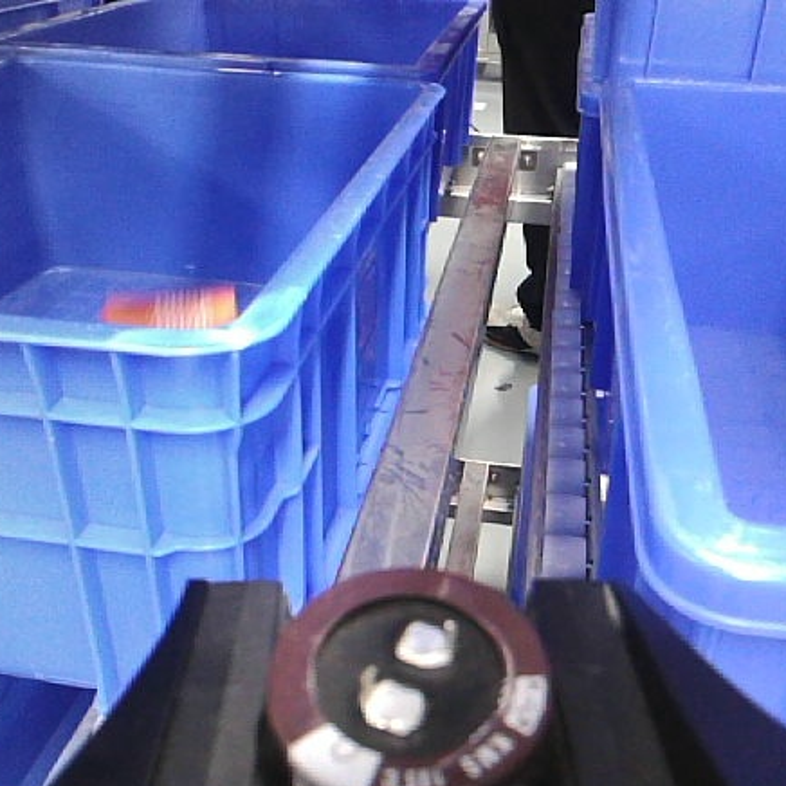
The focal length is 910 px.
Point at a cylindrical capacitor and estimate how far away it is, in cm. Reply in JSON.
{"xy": [411, 675], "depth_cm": 8.7}
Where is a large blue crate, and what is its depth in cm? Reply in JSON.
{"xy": [42, 467], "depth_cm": 27.8}
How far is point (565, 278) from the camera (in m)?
0.709
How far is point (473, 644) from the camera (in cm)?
9.0
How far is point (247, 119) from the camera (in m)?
0.606
